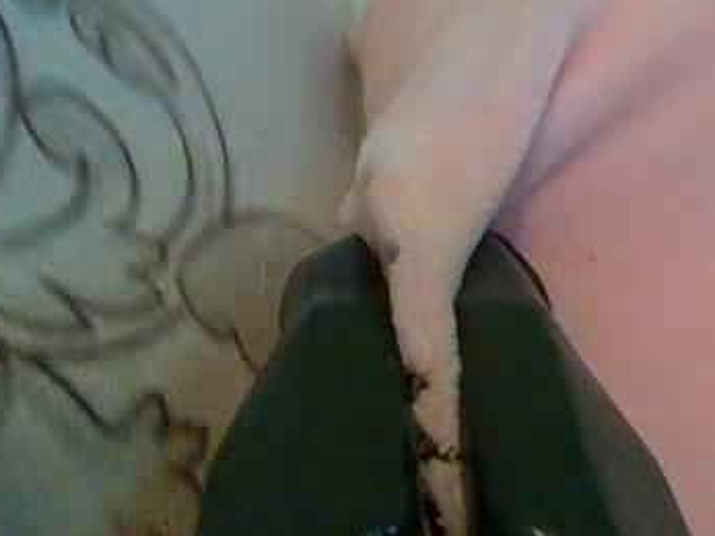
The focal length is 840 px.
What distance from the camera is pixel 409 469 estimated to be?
6.3 centimetres

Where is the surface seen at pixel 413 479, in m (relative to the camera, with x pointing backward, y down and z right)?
(-0.063, 0.015, 0.004)

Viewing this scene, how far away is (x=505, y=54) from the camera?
0.099m

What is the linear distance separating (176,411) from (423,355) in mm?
56

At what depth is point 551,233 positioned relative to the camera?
105 millimetres

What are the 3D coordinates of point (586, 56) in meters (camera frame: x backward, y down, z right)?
(-0.104, -0.027, 0.029)

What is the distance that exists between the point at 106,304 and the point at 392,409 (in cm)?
6.1

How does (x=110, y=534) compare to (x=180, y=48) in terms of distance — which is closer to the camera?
(x=110, y=534)

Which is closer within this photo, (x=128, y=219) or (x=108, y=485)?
(x=108, y=485)

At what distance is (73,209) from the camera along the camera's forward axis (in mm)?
117

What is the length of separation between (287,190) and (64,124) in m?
0.061

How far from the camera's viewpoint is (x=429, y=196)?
0.271 feet

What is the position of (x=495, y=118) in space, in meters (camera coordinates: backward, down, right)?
(-0.091, -0.016, 0.015)

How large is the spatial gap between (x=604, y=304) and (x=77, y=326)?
6.6 cm

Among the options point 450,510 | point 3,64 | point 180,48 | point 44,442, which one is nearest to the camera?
point 450,510

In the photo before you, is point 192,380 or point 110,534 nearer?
point 110,534

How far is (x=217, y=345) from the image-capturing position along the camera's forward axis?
0.131 m

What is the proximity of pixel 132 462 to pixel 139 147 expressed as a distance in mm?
55

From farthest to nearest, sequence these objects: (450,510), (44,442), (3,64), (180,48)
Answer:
1. (180,48)
2. (3,64)
3. (44,442)
4. (450,510)

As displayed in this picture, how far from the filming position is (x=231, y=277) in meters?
0.143

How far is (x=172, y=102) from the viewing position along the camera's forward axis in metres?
0.154

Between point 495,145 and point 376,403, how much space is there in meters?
0.036

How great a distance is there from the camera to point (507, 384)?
0.219 ft
